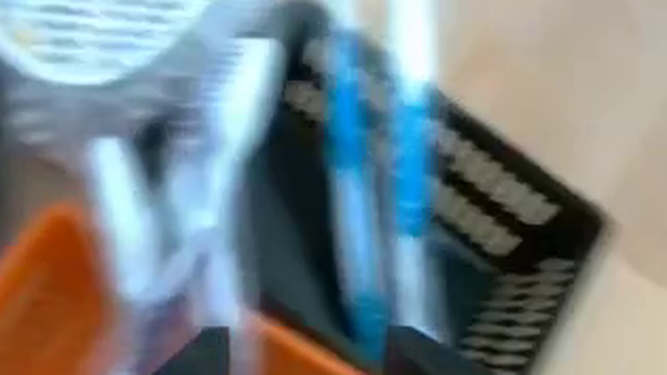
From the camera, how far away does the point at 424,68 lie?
0.271 m

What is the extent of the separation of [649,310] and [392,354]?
0.263 metres

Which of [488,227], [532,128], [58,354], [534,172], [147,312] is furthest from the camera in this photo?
[532,128]

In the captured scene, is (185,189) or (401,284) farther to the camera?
(401,284)

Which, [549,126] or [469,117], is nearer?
[469,117]

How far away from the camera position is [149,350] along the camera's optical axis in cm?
20.5

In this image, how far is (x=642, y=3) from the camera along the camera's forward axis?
16.33 inches

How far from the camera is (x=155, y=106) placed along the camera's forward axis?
219mm

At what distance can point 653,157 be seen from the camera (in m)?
0.367

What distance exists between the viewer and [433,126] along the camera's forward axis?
282mm

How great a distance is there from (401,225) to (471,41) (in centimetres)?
14.5

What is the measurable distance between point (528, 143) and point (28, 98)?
236mm

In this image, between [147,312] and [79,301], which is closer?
[147,312]

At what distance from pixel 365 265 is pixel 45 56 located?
165mm

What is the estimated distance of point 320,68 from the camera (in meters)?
0.285

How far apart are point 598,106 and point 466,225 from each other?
0.120 meters

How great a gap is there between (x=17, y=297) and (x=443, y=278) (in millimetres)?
174

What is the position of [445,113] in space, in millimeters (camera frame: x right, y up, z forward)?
(43, 28, 278)

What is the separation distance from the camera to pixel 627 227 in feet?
1.125

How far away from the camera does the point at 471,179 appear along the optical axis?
286mm

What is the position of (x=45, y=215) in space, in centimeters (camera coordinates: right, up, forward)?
(-9.3, -0.9, 20.9)

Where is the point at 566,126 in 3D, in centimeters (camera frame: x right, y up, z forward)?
(11.4, 3.0, 36.1)

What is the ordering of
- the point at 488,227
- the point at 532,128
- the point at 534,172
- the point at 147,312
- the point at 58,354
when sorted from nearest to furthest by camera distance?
1. the point at 147,312
2. the point at 58,354
3. the point at 534,172
4. the point at 488,227
5. the point at 532,128
